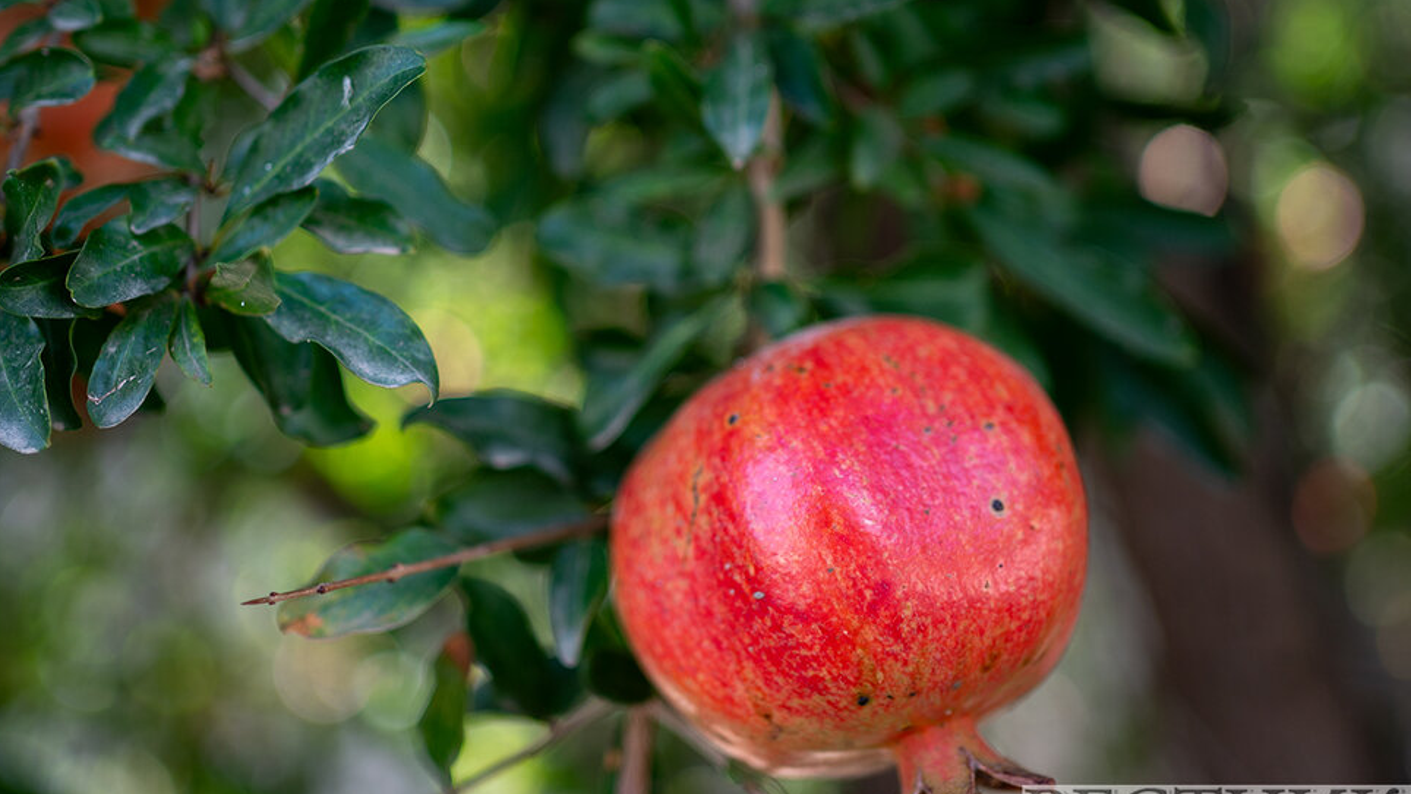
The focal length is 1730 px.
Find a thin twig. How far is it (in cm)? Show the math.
Position in the image: (439, 563)
Edges: (243, 604), (605, 523)
Apparent size = sqrt((605 - 243)**2 + (604 - 523)**2) = 371 px
Real size ~ 7.5 cm
Distance = focal length * real size / apparent size = 1730 * 7.5 / 371 = 35.0 cm
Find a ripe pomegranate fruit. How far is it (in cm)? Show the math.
Position in the image: (858, 555)
Edges: (802, 774), (918, 320)
Apparent size = sqrt((918 - 802)**2 + (774 - 320)**2) = 469 px
Real size ~ 8.1 cm
Distance = focal length * real size / apparent size = 1730 * 8.1 / 469 = 29.9 cm
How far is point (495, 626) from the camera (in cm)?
36.5
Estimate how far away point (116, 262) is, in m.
0.285
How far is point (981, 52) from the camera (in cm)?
40.9
